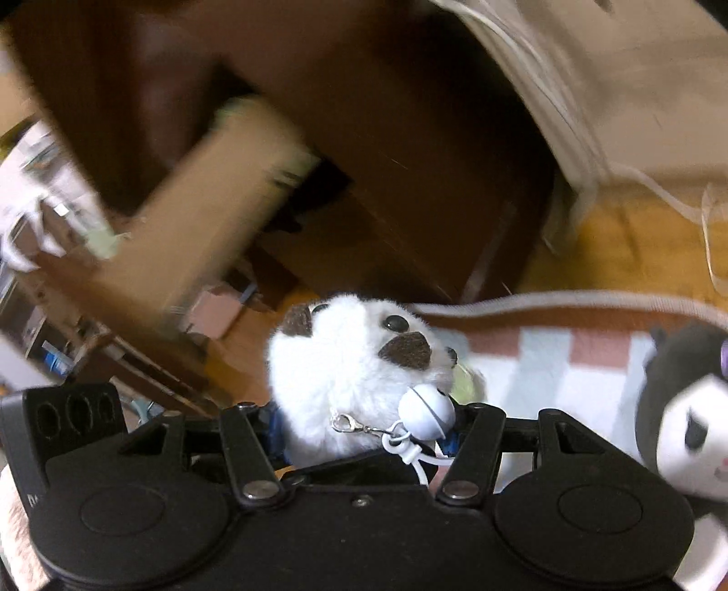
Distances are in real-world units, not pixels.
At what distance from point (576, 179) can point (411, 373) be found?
41.8cm

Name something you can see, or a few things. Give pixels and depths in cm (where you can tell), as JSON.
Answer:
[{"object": "dark wooden cabinet", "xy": [364, 150], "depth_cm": 29.4}, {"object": "cardboard box", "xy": [205, 214]}, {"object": "white fluffy plush toy", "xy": [351, 378], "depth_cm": 11.9}, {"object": "black-and-white plush doll", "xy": [683, 409]}]

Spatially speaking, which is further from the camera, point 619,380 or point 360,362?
point 619,380

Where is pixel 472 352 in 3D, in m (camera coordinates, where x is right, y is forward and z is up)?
(0.128, 0.406, -0.049)

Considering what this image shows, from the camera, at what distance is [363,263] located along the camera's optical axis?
39.6 cm

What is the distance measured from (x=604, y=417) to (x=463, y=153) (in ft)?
1.092

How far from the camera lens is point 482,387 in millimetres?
374

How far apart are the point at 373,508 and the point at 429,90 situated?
0.411m

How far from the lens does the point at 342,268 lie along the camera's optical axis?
1.435 ft

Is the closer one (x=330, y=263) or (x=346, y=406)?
(x=346, y=406)

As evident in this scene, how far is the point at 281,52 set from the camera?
24.0 cm

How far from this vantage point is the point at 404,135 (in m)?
0.317

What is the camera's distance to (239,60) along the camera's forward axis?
0.224 metres

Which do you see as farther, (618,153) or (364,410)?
(618,153)

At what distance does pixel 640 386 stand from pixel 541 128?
317mm

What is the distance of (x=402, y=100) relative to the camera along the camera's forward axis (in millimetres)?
313

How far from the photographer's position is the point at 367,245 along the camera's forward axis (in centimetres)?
35.9

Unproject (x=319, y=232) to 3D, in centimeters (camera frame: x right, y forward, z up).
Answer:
(-5.8, 38.5, 9.3)
